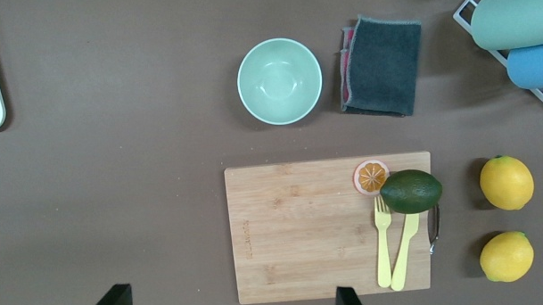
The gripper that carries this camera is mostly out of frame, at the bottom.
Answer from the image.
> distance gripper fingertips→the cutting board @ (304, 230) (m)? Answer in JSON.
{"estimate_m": 0.417}
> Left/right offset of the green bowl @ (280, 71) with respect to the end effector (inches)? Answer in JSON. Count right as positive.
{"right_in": 1.8}
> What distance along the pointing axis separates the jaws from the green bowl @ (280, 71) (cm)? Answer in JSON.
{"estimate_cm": 38.2}
